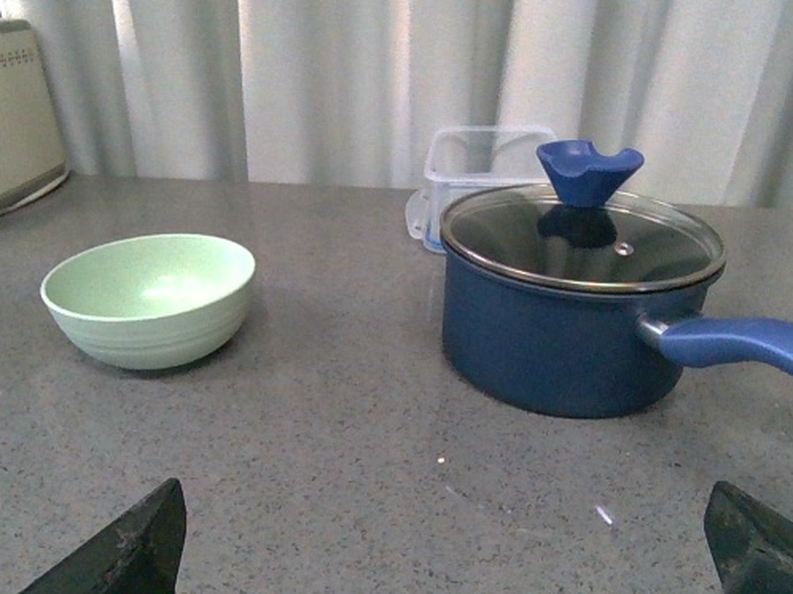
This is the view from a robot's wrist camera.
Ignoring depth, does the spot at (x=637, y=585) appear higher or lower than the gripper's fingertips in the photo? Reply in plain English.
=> The spot at (x=637, y=585) is lower in the photo.
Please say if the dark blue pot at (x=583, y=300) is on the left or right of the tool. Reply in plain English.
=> Pretty sure it's right.
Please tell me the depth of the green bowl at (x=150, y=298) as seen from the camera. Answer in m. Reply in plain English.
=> I'd estimate 0.476 metres.
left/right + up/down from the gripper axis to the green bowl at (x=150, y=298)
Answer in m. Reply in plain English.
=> Shift 0.183 metres to the left and 0.132 metres down.
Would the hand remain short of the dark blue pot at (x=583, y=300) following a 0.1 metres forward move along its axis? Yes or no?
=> yes
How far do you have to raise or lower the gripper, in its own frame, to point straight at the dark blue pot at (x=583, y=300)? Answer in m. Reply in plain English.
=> Go 0.072 metres down.
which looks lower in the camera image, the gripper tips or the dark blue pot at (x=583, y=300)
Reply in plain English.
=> In the camera image, the gripper tips appear lower than the dark blue pot at (x=583, y=300).
